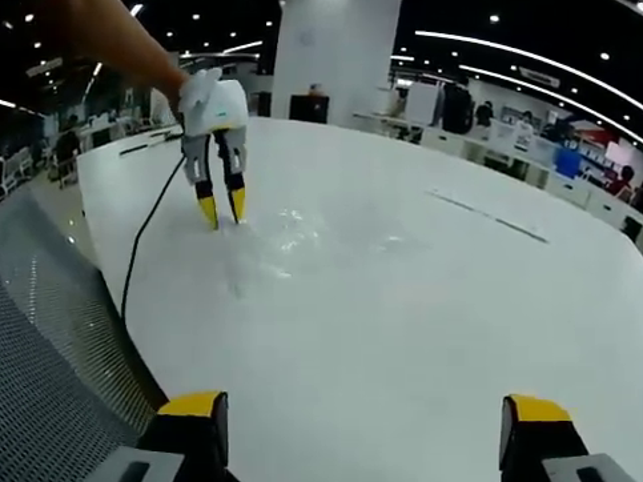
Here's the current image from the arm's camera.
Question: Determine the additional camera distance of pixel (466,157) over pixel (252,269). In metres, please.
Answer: 1.80 meters

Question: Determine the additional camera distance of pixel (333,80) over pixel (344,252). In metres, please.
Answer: 2.00 meters

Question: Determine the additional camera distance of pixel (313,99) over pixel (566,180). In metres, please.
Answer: 0.90 meters

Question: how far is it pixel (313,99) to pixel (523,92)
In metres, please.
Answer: 4.39 meters

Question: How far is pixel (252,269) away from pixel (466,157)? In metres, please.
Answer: 2.35 meters

